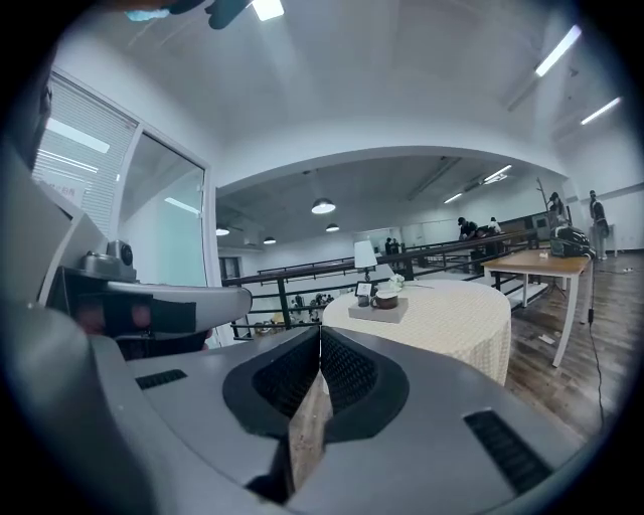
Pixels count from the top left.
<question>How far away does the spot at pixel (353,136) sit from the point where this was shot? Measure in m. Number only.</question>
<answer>1.389</answer>
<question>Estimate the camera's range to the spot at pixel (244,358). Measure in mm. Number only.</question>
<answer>60</answer>
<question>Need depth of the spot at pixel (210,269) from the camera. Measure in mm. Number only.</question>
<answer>1383</answer>
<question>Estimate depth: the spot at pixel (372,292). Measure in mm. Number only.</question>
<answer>919</answer>
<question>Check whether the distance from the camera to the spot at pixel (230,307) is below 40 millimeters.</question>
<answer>no</answer>
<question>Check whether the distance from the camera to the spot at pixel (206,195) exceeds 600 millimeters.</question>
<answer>yes</answer>
